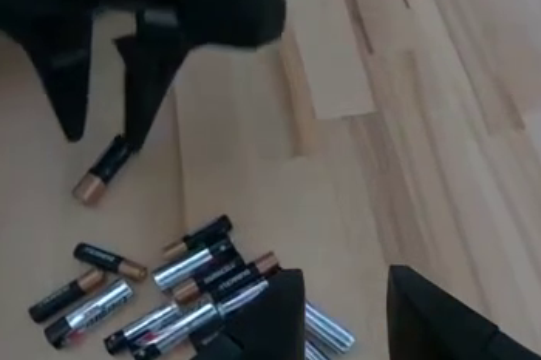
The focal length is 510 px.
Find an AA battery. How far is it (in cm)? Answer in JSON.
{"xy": [70, 328], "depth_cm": 26.8}
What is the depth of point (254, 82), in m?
0.36
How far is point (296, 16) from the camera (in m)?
0.38
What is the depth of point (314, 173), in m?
0.32
